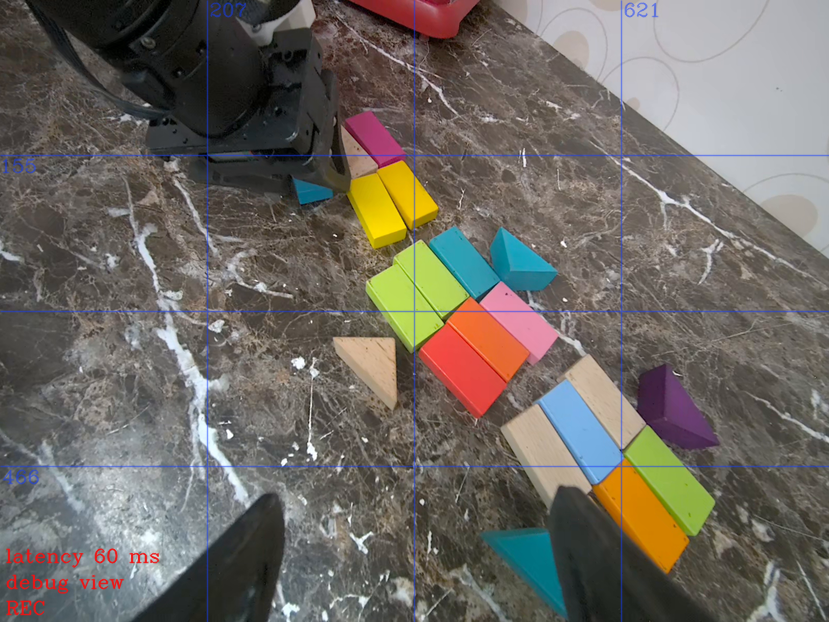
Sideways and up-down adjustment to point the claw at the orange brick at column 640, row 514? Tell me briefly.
About 14.0 centimetres to the right and 12.3 centimetres down.
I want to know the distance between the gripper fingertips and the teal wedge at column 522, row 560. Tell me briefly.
roughly 13.6 centimetres
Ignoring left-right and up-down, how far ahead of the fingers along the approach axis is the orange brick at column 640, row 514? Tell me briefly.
About 8.4 centimetres, forward only.
